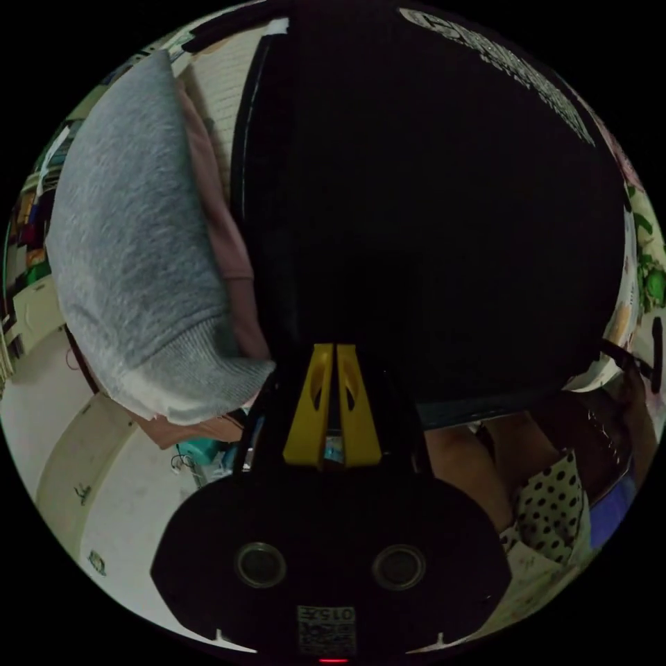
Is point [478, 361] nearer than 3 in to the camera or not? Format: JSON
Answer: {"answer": false}
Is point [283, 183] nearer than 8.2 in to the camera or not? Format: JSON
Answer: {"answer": true}
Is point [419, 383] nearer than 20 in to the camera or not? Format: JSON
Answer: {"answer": true}
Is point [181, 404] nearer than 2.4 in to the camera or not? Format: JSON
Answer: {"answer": false}
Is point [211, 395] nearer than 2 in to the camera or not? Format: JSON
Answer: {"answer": false}
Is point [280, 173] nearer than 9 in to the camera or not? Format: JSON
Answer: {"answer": true}
